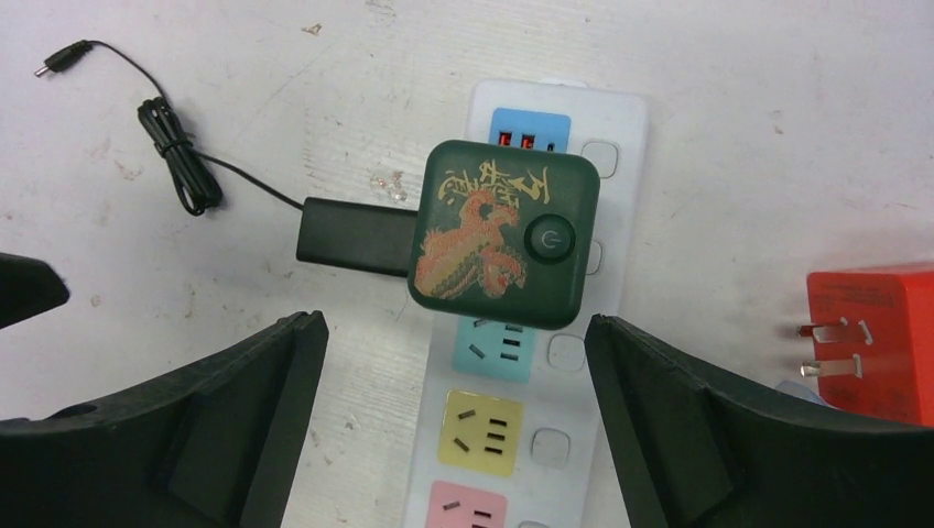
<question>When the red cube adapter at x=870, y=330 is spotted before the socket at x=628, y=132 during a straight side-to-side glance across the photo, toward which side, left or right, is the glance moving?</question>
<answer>left</answer>
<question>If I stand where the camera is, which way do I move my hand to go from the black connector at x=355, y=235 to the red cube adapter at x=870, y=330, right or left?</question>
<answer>right</answer>
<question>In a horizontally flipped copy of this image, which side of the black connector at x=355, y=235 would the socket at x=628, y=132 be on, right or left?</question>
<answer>left</answer>
